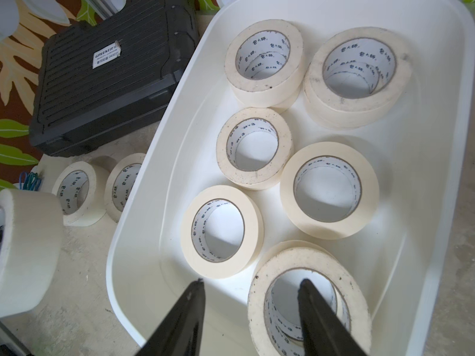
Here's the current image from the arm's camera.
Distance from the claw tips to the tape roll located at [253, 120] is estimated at 25.2 cm.
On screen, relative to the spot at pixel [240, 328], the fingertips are higher.
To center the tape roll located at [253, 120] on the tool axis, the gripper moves 0.4 cm to the right and 2.3 cm up.
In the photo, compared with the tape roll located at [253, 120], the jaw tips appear lower.
